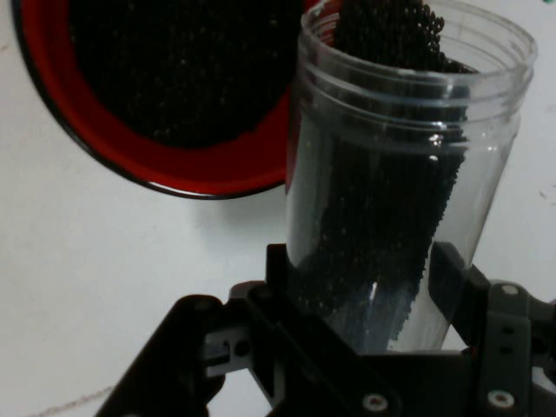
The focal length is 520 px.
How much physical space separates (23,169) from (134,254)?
0.253 ft

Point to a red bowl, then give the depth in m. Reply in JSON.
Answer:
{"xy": [173, 160], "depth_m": 0.256}

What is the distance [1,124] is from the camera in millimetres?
265

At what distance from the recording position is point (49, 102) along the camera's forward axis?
214 millimetres

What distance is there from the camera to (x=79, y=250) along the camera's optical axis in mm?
302

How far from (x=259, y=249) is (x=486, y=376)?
0.245 meters

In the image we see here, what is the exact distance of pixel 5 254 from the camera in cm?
28.9

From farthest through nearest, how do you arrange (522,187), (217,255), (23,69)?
(522,187) > (217,255) > (23,69)

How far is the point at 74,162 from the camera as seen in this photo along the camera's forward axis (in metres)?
0.284

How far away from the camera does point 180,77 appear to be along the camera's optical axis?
0.270 meters

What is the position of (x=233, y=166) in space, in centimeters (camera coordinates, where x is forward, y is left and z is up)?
(26.6, 2.3, 2.1)

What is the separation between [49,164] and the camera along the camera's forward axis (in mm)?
280

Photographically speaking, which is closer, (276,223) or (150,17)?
(150,17)

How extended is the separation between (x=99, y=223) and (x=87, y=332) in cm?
7.1

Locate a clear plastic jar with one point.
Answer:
[392, 173]

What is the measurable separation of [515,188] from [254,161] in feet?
0.758

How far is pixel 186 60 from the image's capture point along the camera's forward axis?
0.269 metres

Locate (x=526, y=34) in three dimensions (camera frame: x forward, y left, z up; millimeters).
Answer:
(341, -159, 112)

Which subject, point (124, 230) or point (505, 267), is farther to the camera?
point (505, 267)
